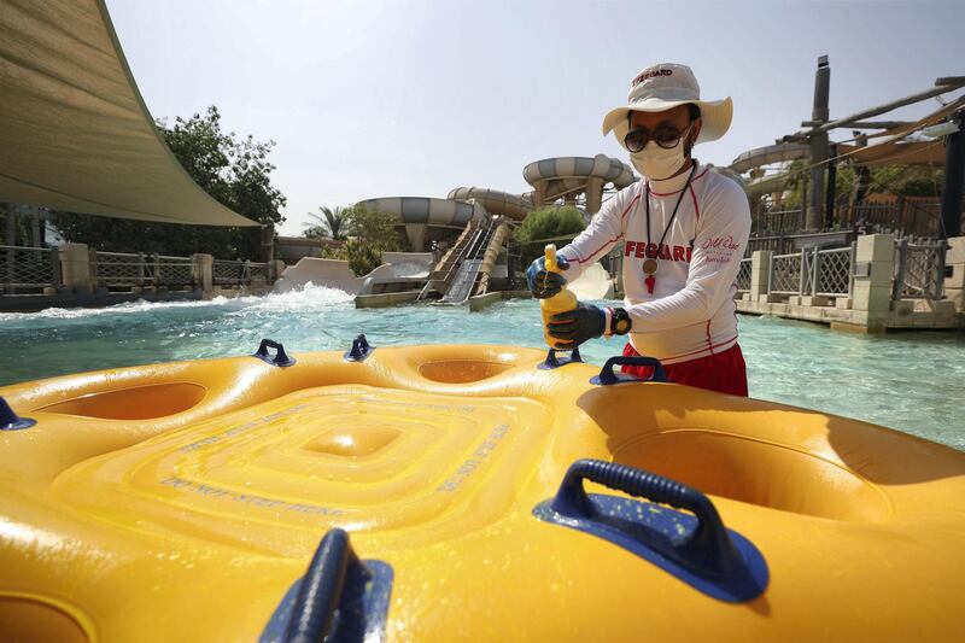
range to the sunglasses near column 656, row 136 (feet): 4.5
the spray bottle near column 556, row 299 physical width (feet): 0.3
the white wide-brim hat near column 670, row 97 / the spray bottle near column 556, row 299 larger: white wide-brim hat
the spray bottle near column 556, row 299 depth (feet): 4.1
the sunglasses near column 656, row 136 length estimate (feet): 0.5
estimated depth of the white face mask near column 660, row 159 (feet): 4.5
